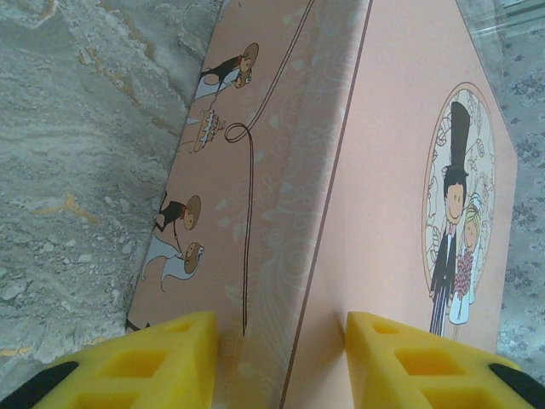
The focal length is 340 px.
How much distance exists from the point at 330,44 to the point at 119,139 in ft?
0.28

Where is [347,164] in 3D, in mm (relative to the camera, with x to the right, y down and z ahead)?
(20, -12, 96)

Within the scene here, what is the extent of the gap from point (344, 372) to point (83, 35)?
142 mm

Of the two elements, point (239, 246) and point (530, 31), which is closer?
point (239, 246)

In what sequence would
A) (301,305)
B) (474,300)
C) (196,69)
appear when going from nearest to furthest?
(301,305) → (196,69) → (474,300)

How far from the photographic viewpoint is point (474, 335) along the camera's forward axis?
0.642ft

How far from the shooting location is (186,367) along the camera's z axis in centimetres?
6.5

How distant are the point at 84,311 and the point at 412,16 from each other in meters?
0.16

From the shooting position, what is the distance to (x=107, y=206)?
0.13 metres

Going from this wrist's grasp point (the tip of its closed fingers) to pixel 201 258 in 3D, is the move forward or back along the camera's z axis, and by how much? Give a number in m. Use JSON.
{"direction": "forward", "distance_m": 0.022}

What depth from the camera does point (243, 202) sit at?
109 mm

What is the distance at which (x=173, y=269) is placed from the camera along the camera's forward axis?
0.12m

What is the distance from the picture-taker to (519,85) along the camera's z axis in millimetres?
615

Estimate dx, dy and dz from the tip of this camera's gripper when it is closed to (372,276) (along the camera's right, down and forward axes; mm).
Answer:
(29, -12, 14)

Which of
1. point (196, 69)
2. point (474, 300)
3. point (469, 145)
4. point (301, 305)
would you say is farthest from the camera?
point (474, 300)

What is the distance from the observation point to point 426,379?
0.191 feet

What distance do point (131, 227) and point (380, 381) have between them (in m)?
0.11

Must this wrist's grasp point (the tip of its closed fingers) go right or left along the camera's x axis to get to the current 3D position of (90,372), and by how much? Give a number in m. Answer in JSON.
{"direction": "left", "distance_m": 0.035}

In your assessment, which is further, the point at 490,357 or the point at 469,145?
the point at 469,145

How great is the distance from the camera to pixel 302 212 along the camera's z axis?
9.0 cm

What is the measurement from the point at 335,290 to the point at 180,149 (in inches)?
3.60

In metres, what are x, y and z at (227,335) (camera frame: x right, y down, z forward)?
(-0.014, 0.036, 0.093)

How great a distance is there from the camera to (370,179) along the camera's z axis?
0.345ft

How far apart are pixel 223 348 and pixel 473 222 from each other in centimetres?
16.0

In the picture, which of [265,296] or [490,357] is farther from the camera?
[265,296]

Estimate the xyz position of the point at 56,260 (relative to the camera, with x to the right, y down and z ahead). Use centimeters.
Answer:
(-7.7, 1.9, 11.6)

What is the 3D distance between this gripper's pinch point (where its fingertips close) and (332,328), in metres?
0.01
